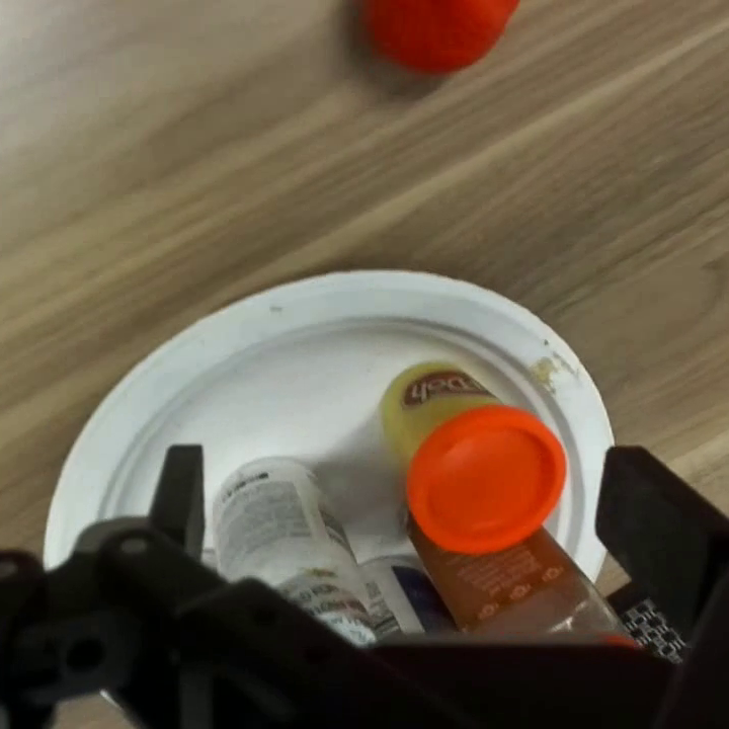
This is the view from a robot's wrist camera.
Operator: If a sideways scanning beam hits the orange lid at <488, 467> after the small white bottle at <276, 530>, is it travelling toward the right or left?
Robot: right
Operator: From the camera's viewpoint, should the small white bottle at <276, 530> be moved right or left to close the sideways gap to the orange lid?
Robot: right
